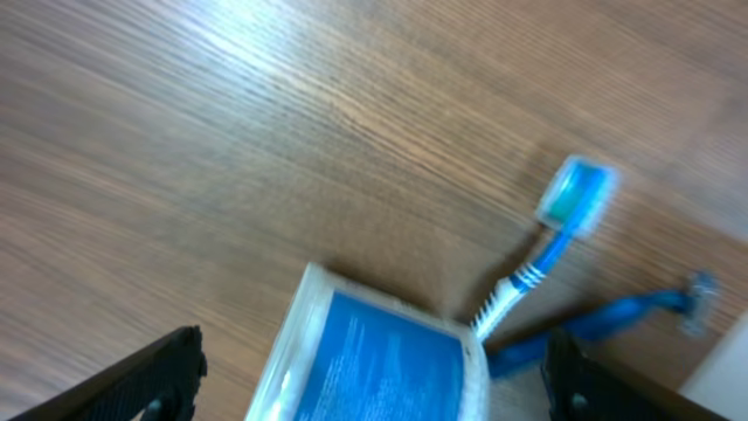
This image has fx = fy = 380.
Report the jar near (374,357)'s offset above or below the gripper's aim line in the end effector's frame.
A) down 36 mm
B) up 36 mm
A)
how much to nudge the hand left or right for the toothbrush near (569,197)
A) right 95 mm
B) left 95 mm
A)
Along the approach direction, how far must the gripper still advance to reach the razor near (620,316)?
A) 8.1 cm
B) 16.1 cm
A)
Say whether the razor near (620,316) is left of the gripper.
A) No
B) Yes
A)
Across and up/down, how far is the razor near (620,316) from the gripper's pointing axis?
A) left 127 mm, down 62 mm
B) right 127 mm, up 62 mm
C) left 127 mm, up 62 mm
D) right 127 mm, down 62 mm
D)
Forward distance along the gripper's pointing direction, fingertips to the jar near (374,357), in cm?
2.9 cm.
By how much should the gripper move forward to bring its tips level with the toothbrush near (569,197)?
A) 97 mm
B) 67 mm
A)
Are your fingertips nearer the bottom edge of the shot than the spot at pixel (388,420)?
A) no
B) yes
A)
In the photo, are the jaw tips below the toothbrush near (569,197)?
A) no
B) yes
B)
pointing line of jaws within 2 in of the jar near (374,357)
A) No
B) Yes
B)
